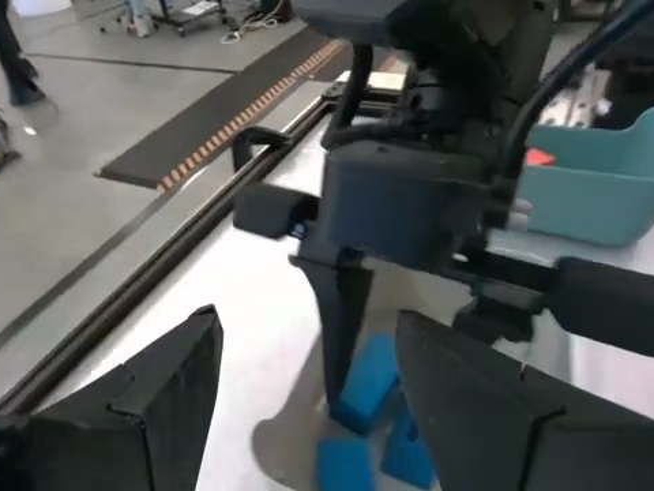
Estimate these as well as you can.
1. If the arm reached for the image centre instead of the blue bin at (600,195), which way would it need to shift to reach the blue bin at (600,195), right or left?
right
2. If the blue arch block at (372,375) were slid right in the camera's view with the gripper held still, would the two get closer?
no
